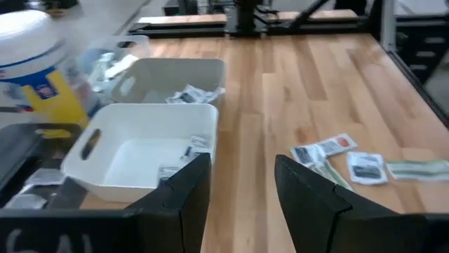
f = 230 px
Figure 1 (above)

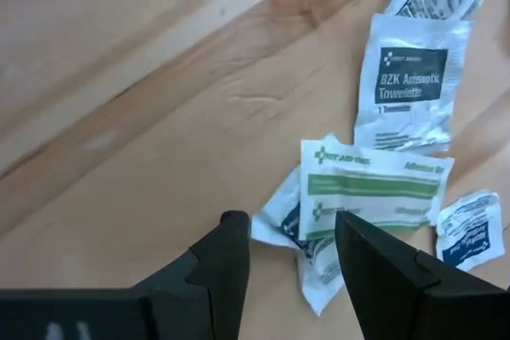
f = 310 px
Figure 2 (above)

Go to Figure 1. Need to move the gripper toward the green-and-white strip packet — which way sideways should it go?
right
